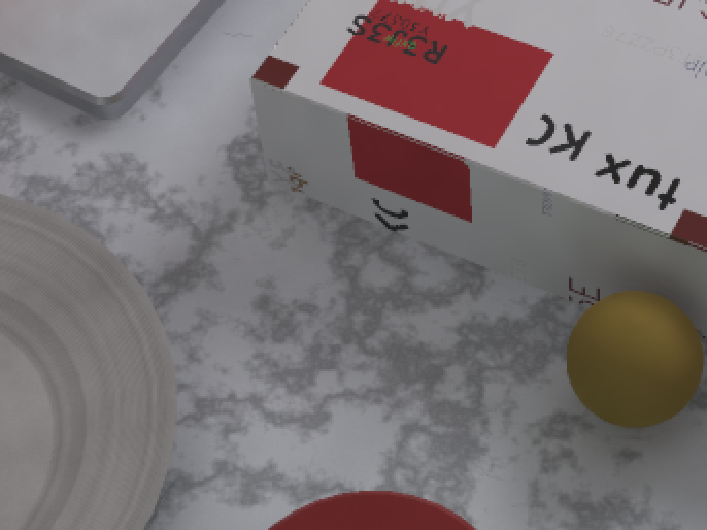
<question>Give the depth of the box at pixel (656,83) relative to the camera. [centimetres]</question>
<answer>It's 65.4 cm away.</answer>
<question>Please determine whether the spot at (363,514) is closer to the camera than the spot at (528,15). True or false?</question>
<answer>True</answer>
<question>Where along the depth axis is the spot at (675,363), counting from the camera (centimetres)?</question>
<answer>I'd say 61.6 cm.</answer>
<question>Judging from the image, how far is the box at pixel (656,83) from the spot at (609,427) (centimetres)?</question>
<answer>The distance is about 11.2 cm.</answer>
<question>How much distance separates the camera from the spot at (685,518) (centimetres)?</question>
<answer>About 62.5 cm.</answer>
